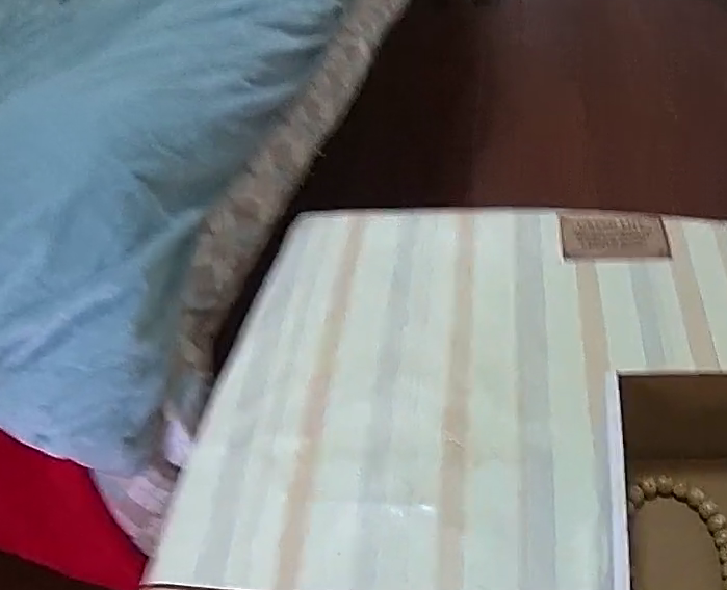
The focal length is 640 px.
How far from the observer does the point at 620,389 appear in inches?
10.14

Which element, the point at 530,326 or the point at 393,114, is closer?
the point at 530,326

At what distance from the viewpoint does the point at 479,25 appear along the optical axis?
190.7 centimetres

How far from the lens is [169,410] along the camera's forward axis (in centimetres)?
44.0

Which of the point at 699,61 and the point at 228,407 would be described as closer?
the point at 228,407

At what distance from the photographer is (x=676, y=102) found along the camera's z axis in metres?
1.389

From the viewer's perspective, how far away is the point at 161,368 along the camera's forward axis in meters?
0.416

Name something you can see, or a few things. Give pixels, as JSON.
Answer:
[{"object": "wooden bead bracelet", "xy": [691, 558]}]

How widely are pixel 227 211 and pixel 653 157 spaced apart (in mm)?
1008

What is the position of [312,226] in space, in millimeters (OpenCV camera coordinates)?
(-40, -54, 496)

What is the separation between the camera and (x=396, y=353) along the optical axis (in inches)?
15.10

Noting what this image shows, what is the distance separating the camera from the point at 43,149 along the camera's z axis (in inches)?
15.89

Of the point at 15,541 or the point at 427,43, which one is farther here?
the point at 427,43

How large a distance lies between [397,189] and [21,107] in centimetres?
92.1

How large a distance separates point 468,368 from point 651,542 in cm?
14.5

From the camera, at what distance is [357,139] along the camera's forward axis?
147.9 cm

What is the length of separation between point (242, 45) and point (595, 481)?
487 millimetres

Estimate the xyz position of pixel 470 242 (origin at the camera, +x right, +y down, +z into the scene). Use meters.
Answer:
(0.073, -0.037, 0.442)
